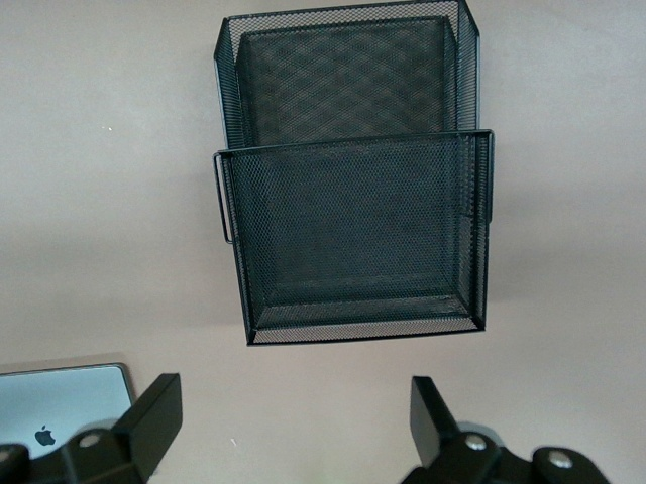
Which one's further back, the point at 292,321 or the point at 553,256?
point at 553,256

Tell me the distance from the camera to the point at 558,87. Answer in centimetres. Number only.
47.6

How far is the point at 355,31 from me, looking through this camera? Answer in centimetres. Number only.
46.3

how far apart the point at 361,99 and the point at 558,87
Answer in centimetres. Number only.
24.3

Checking: how far is the point at 553,256 from the point at 35,104? Answer in centimetres. Number only.
71.1

